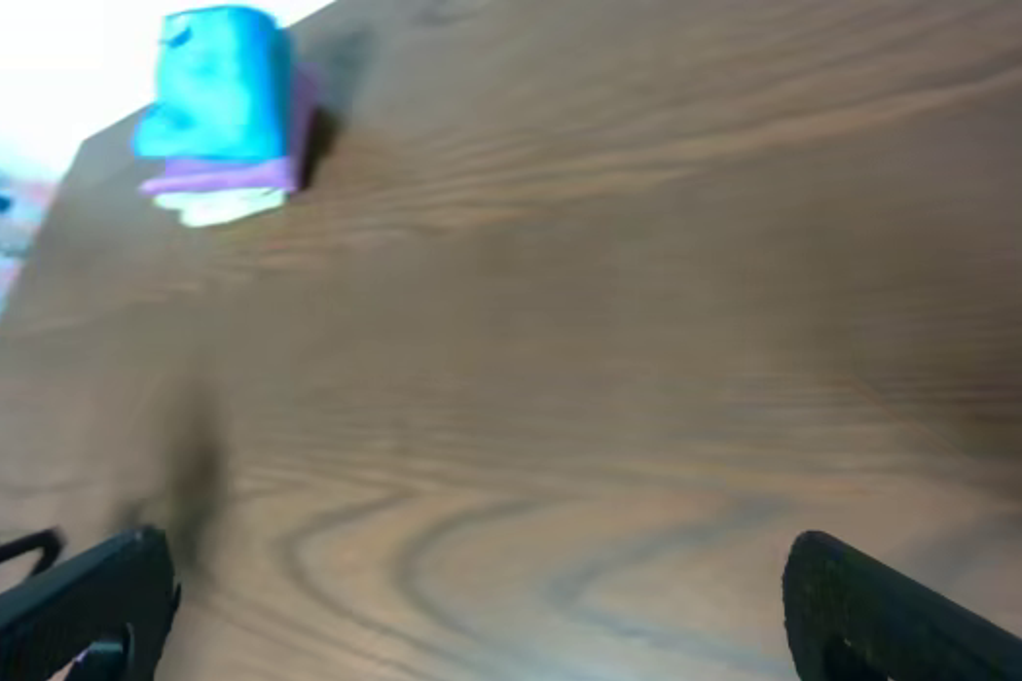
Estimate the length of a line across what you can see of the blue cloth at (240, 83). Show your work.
Actual size ≈ 10.9 cm
Endpoints: (157, 80), (289, 85)
Size in pixels = √((289 − 157)² + (85 − 80)²) = 132 px
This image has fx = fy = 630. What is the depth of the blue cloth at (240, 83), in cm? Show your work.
Depth = focal length × actual size / size in pixels = 630 × 10.9 / 132 = 52.0 cm
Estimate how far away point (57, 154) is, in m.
1.081
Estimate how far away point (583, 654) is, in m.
0.278
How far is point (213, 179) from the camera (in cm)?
54.8
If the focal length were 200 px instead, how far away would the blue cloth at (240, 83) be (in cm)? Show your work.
Depth = focal length × actual size / size in pixels = 200 × 10.9 / 132 = 16.5 cm
